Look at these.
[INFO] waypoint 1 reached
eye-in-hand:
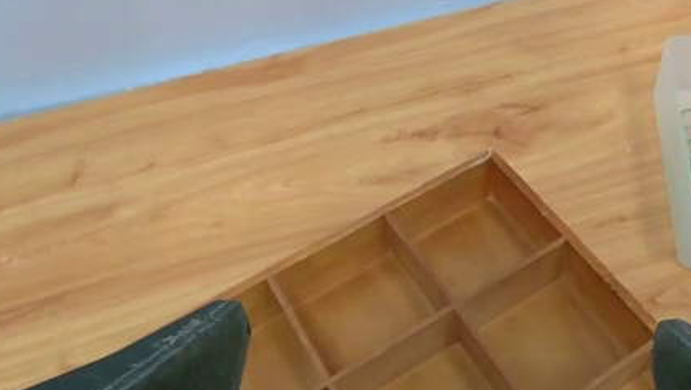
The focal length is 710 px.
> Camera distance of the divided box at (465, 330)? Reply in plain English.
The divided box at (465, 330) is at a depth of 42.3 cm.
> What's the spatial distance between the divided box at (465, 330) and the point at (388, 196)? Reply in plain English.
The estimated distance from the point at (388, 196) to the divided box at (465, 330) is 13.8 cm.
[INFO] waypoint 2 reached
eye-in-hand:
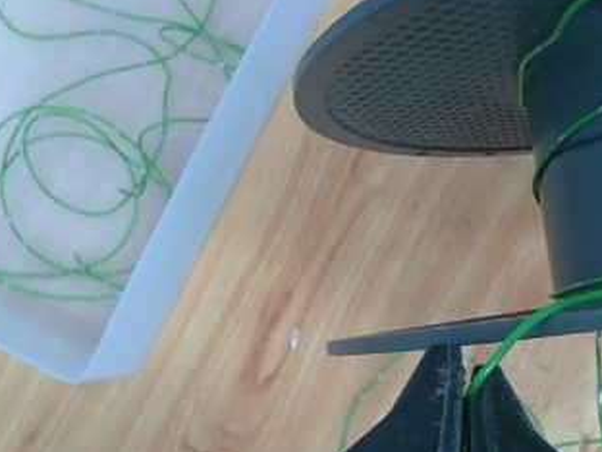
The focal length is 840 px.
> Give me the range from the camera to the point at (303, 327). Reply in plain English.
Measured from the camera, the point at (303, 327) is 40.6 cm away.
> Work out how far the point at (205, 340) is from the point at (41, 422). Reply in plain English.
The segment joining the point at (205, 340) and the point at (41, 422) has a length of 8.8 cm.
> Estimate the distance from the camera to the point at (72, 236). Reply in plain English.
From the viewpoint of this photo, the point at (72, 236) is 43.1 cm away.
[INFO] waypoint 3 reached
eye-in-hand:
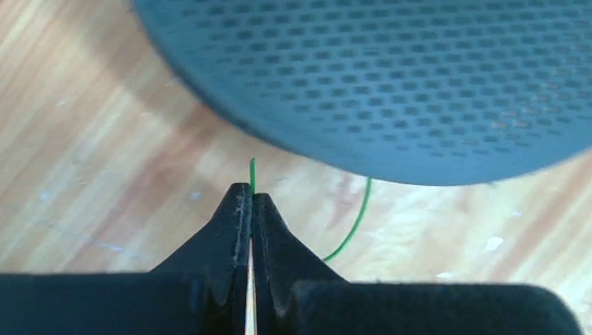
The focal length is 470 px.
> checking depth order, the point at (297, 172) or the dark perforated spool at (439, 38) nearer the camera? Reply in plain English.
Of the point at (297, 172) and the dark perforated spool at (439, 38), the shallower in depth is the dark perforated spool at (439, 38).
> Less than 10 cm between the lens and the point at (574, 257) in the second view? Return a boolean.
false
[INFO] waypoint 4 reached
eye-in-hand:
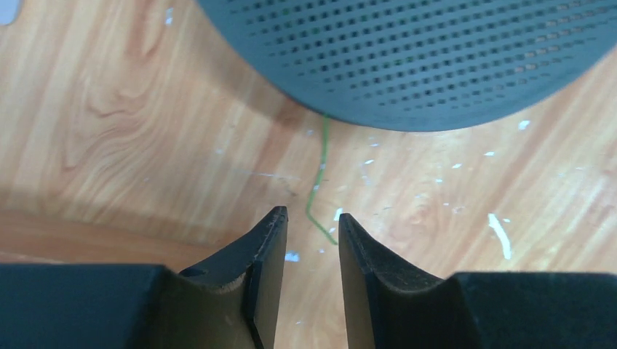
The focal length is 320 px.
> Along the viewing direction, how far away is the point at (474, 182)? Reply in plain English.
The image puts the point at (474, 182) at a depth of 19.6 cm.
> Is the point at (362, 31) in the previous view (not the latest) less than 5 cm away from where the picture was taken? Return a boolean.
false
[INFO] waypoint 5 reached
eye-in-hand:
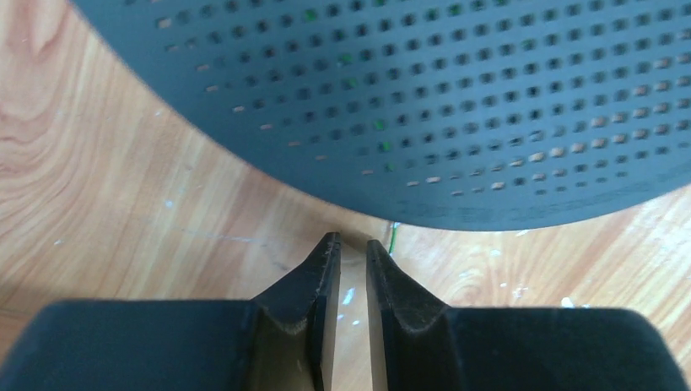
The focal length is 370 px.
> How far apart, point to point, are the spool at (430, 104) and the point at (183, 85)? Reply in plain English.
Measured in 3D, the distance from the spool at (430, 104) to the point at (183, 85) is 5.0 cm.
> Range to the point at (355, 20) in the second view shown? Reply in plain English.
Seen from the camera, the point at (355, 20) in the second view shown lies at a depth of 16.1 cm.
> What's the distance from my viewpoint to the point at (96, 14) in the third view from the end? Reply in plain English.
In camera coordinates, the point at (96, 14) in the third view from the end has a depth of 16.8 cm.
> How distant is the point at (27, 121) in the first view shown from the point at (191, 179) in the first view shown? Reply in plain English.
The straight-line distance between the point at (191, 179) in the first view shown and the point at (27, 121) in the first view shown is 16.9 cm.
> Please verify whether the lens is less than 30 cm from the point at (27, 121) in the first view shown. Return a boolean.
false
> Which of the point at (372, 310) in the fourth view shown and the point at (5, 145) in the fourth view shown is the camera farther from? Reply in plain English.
Seen from the camera, of the point at (372, 310) in the fourth view shown and the point at (5, 145) in the fourth view shown the further one is the point at (5, 145) in the fourth view shown.
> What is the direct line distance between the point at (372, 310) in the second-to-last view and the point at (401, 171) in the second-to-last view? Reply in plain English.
The real-world distance between the point at (372, 310) in the second-to-last view and the point at (401, 171) in the second-to-last view is approximately 14.4 cm.
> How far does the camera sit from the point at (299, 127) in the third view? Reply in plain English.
The point at (299, 127) in the third view sits 12.2 cm from the camera.
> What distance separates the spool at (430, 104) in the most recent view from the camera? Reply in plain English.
Looking through the camera, the spool at (430, 104) in the most recent view is about 7.4 cm away.
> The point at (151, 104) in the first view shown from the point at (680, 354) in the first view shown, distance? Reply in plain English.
A straight line from the point at (151, 104) in the first view shown to the point at (680, 354) in the first view shown would be 56.5 cm long.
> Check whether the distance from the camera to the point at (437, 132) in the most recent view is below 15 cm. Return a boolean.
true
